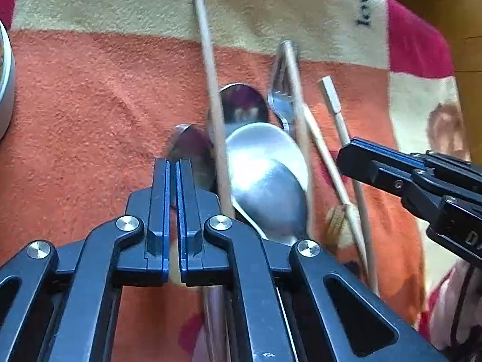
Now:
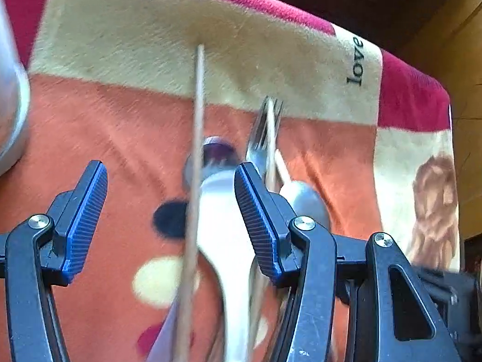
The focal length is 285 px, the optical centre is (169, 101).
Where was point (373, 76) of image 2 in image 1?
[379, 19]
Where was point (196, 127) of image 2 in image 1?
[209, 74]
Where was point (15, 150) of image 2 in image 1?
[3, 119]
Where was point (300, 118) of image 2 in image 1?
[317, 62]
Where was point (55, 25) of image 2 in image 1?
out of view
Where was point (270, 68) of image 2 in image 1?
[281, 8]
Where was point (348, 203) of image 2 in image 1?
hidden
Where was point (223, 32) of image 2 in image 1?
out of view
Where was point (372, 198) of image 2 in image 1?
[394, 146]
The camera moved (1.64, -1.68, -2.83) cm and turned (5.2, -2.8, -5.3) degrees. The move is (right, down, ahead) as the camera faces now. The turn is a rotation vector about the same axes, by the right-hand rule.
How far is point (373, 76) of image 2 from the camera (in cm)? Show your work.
In image 1: (379, 19)
Lens distortion: too large to triangulate
Estimated depth: about 25.4 cm
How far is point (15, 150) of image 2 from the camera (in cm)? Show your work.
In image 1: (3, 119)
Lens distortion: too large to triangulate
Estimated depth: about 15.1 cm
